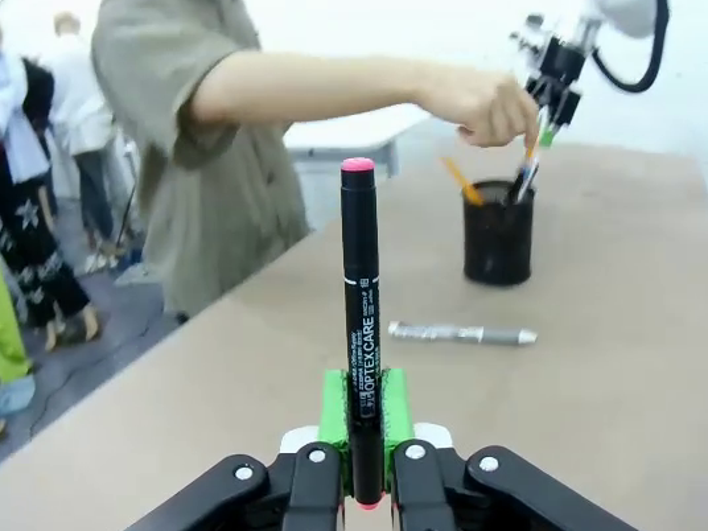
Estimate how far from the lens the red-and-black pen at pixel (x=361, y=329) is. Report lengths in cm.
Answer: 12.0 cm
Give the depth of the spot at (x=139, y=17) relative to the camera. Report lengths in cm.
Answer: 52.0 cm
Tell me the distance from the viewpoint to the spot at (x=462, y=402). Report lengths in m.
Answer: 0.368 m
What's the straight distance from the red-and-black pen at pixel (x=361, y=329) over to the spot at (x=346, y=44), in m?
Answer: 2.111 m
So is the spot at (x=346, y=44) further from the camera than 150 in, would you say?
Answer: Nope
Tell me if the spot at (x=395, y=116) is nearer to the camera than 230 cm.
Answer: Yep
